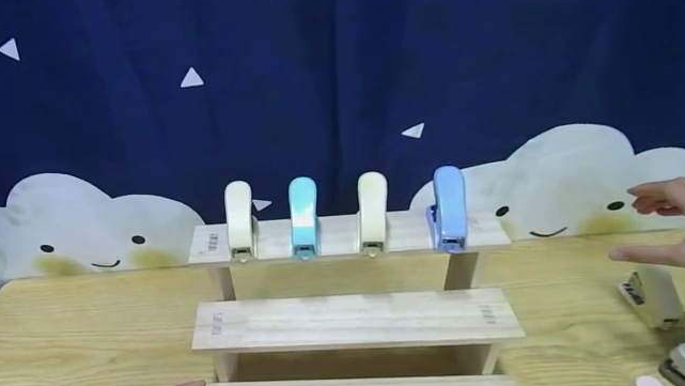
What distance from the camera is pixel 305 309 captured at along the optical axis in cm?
48.3

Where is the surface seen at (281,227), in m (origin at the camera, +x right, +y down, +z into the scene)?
(-0.059, 0.038, 0.508)

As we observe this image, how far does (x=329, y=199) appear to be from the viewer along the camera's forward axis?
2.116 ft

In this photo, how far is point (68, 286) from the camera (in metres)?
0.676

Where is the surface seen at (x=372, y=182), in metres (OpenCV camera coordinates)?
(0.026, -0.010, 0.487)

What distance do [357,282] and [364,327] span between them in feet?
0.692

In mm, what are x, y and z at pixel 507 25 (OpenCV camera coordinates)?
(150, -173, 557)

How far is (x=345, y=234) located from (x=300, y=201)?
0.199ft

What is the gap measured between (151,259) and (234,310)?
26.0cm

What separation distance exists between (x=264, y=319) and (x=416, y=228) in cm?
17.4

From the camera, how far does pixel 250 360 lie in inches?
21.98

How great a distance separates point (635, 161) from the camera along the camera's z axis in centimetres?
68.1

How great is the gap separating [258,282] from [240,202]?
262 mm

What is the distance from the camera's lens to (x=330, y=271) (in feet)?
2.317

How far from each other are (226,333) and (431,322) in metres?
0.188

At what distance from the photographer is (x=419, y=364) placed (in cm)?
56.2

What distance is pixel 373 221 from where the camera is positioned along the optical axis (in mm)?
467

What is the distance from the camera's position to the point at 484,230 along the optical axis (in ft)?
1.660
